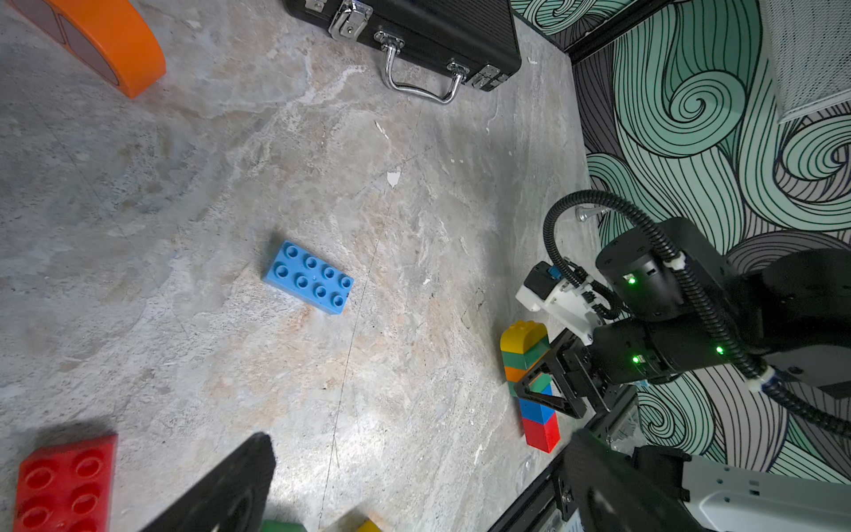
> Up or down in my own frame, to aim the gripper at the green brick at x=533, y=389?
In the gripper's frame, pointing straight at the green brick at x=533, y=389 requires the gripper to move down.
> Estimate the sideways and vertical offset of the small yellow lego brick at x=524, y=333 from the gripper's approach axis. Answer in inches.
Aligning the claw with the small yellow lego brick at x=524, y=333 in the gripper's frame takes 5.2 in right and 5.8 in down.
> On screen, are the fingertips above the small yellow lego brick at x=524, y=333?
No.
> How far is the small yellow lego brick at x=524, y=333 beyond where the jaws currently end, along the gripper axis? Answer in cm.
The axial distance from the jaws to the small yellow lego brick at x=524, y=333 is 23.9 cm.
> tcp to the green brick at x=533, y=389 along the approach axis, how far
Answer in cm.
Ignoring sideways offset, the green brick at x=533, y=389 is ahead of the fingertips along the gripper's axis by 20.9 cm.
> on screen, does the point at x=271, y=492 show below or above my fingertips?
The point at x=271, y=492 appears below the fingertips in the image.
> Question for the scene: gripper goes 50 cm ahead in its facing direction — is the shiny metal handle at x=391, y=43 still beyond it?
No
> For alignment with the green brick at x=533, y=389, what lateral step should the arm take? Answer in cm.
The off-center distance of the green brick at x=533, y=389 from the gripper centerline is 14.1 cm right.
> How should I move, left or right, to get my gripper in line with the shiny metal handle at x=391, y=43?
To grasp the shiny metal handle at x=391, y=43, the jaws have to slide left.
